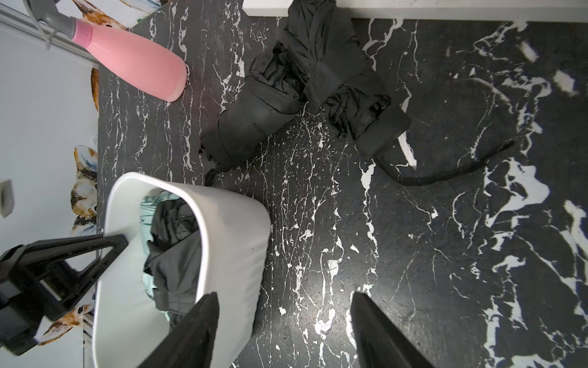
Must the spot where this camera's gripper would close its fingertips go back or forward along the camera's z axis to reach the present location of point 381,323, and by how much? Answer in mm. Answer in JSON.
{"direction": "back", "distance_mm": 25}

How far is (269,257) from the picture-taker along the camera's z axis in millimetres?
302

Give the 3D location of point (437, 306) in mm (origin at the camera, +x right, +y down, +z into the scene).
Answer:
(152, 112, 205)

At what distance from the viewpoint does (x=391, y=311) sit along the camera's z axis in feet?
0.738

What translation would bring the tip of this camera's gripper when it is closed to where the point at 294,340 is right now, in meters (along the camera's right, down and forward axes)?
(0.012, 0.145, 0.186)

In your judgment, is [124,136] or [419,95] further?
[124,136]

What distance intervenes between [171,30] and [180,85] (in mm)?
129

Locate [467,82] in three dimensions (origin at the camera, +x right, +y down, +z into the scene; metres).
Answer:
(0.173, -0.093, 0.196)

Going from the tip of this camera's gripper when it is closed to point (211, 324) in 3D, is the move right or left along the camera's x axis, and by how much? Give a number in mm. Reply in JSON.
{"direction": "left", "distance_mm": 32}

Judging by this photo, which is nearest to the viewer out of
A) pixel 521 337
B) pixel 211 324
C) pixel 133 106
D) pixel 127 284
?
pixel 211 324

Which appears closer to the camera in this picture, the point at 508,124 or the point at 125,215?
the point at 508,124

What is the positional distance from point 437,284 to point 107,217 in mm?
364

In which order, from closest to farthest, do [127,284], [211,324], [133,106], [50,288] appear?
[211,324] < [50,288] < [127,284] < [133,106]

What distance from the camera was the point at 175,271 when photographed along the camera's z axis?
0.229 metres

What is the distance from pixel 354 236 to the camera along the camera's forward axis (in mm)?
244

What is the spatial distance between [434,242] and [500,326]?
0.080 m

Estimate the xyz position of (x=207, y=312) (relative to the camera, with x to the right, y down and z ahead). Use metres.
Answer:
(-0.031, 0.047, 0.082)

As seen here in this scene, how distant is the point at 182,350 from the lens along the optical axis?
64 mm

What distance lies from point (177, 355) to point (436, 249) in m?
0.234

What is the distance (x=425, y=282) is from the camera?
0.210m

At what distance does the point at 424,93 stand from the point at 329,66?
0.335 feet

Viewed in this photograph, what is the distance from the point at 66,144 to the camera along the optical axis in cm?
58.0

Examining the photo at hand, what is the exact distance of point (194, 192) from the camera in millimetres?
187

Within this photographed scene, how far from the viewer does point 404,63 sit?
0.221m

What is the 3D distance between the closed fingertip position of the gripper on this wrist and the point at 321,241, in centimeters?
17.6

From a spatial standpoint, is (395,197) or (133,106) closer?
(395,197)

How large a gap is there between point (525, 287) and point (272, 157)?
285 mm
